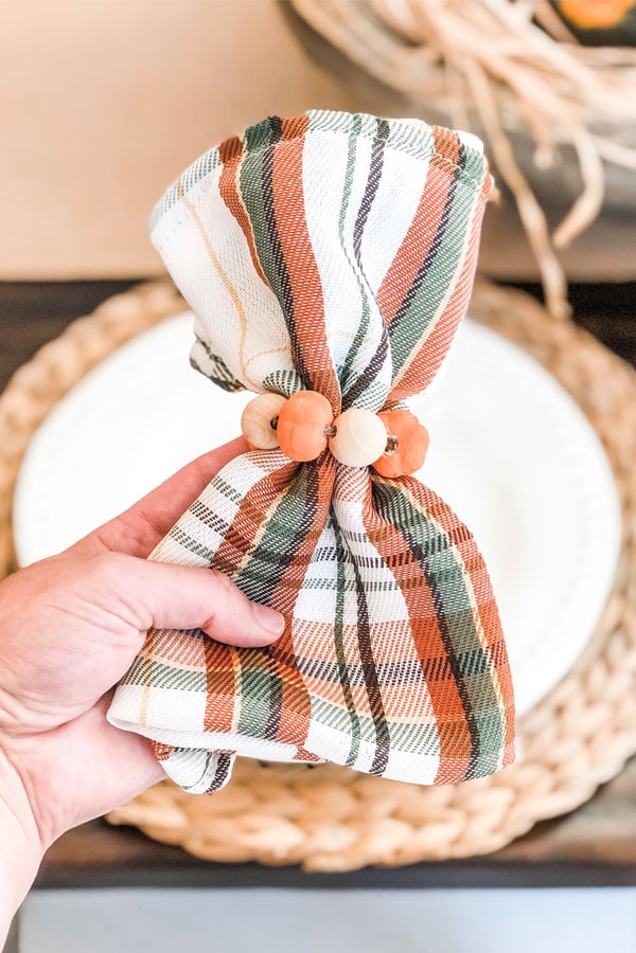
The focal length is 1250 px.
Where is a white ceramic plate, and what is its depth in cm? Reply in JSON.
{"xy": [467, 463], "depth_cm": 62.6}
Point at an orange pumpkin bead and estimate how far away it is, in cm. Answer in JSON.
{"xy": [404, 444], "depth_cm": 42.3}
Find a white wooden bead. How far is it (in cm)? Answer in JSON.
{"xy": [358, 437], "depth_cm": 40.6}
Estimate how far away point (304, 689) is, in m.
0.423
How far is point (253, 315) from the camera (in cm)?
42.8
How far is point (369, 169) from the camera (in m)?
0.410
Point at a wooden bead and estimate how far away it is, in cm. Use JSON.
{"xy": [304, 425], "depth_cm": 40.3}
